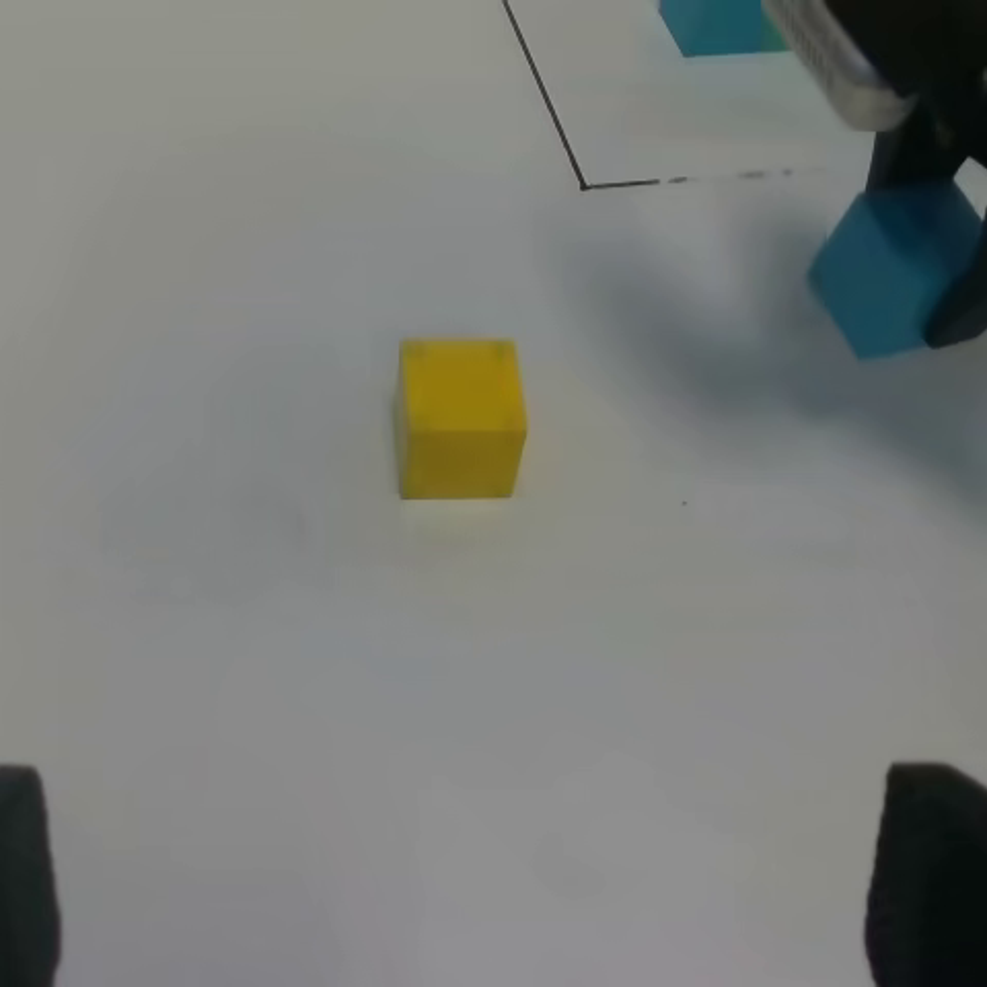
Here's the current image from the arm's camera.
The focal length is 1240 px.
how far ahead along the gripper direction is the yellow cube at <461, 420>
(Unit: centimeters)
About 28.6 centimeters, forward only.
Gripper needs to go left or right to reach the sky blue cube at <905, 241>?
Right, no doubt.
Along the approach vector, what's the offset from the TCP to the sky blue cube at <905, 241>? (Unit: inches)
11.8 inches from the fingertips.
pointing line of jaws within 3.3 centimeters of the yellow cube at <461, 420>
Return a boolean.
False
